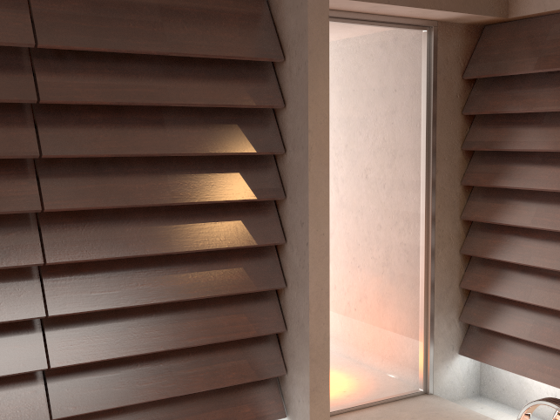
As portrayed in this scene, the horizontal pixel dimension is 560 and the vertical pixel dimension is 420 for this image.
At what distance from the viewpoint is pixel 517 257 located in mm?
3833

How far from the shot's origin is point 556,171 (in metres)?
3.63

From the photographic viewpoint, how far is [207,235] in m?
3.10

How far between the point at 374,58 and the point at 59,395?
215 centimetres

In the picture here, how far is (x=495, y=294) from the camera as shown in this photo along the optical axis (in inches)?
156

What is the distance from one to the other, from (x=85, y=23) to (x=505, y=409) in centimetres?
290

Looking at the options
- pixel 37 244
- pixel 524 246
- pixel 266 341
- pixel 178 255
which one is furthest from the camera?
pixel 524 246

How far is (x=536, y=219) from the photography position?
3.73 metres

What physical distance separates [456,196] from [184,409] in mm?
1897

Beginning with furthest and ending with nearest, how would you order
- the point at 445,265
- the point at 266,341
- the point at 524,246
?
1. the point at 445,265
2. the point at 524,246
3. the point at 266,341

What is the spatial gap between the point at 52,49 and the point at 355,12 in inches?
60.5

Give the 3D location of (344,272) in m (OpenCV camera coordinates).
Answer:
(0.32, 0.31, 3.86)

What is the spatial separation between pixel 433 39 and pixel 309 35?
1190 millimetres

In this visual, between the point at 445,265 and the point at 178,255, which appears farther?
the point at 445,265

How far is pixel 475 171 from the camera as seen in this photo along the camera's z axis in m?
4.10

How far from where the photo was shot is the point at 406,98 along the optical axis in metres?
3.97

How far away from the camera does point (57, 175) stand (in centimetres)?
283

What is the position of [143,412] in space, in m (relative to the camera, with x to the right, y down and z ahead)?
(-0.54, 0.80, 3.07)

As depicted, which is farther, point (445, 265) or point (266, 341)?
point (445, 265)

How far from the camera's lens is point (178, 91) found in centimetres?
299

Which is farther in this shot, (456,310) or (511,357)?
(456,310)

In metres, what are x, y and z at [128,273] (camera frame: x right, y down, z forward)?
(-0.58, 0.24, 2.99)

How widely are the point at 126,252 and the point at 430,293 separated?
6.06 feet
